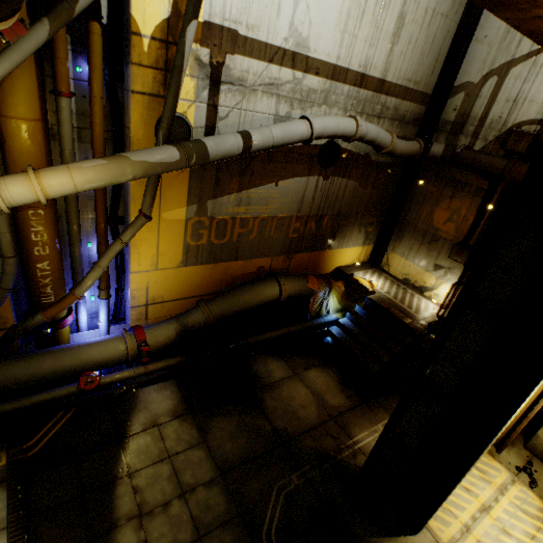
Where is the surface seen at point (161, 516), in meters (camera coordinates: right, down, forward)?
(-1.85, 4.11, 5.54)

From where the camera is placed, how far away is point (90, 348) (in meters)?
7.36

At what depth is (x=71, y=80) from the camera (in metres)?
6.03

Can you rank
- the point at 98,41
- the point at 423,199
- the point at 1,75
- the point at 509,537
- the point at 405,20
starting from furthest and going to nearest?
the point at 423,199
the point at 405,20
the point at 509,537
the point at 98,41
the point at 1,75

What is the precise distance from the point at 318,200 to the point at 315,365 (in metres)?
5.02

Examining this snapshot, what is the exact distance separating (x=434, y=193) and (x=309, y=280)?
17.5 ft

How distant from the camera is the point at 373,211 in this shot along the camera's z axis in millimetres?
12365

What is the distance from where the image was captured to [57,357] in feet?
22.9

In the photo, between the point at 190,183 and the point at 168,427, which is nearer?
the point at 168,427

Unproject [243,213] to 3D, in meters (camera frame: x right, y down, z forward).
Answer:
(-0.78, -1.60, 9.15)

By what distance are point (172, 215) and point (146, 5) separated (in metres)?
4.01

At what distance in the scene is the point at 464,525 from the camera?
6509mm

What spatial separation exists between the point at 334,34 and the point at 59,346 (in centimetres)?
967

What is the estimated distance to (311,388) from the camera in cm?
873

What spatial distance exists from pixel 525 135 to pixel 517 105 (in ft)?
3.15

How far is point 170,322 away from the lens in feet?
27.7

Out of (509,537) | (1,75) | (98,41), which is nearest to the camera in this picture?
(1,75)

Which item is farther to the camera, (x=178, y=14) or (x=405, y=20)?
(x=405, y=20)

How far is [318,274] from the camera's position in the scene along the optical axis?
11.6m

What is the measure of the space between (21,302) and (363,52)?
1047cm

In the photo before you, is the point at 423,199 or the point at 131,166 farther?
the point at 423,199

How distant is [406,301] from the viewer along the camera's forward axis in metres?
11.5

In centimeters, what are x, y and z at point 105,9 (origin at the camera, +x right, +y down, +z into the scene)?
(-297, -466, 582)
